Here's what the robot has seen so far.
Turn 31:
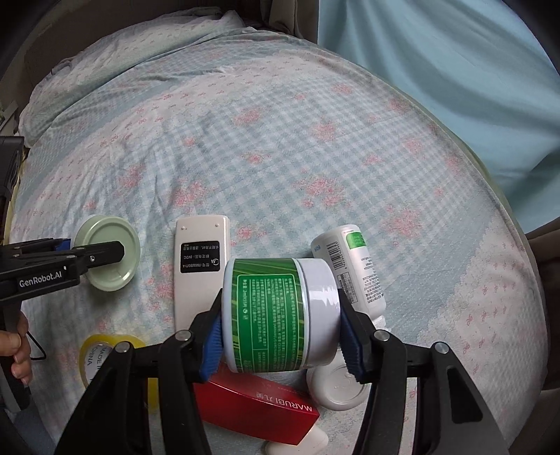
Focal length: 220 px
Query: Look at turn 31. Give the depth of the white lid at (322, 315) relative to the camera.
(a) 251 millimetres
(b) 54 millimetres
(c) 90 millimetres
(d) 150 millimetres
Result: c
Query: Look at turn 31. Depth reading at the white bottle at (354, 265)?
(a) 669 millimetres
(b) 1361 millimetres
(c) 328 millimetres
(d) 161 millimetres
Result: d
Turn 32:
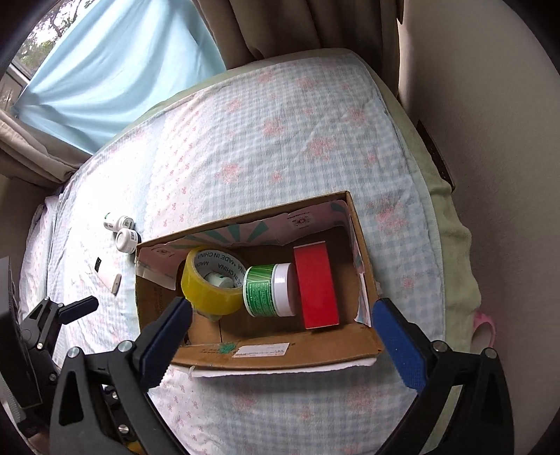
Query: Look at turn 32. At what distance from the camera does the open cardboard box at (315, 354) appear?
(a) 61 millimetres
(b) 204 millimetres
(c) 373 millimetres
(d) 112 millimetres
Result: b
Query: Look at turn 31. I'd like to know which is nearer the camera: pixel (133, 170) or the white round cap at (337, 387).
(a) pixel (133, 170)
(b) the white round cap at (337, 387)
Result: b
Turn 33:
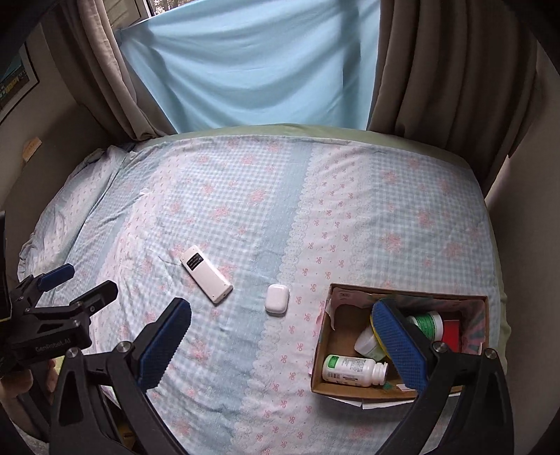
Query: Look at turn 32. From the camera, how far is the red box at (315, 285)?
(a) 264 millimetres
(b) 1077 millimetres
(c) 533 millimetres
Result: a
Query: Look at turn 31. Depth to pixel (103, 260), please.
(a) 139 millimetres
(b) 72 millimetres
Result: a
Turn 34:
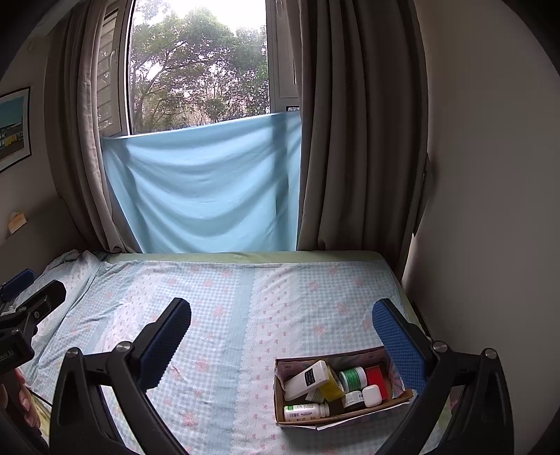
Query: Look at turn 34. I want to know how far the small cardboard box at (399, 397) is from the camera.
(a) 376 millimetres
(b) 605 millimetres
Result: a
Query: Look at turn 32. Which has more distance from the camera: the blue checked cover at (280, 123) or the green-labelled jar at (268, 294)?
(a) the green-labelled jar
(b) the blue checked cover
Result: b
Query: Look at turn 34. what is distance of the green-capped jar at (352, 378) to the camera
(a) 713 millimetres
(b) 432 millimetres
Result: b
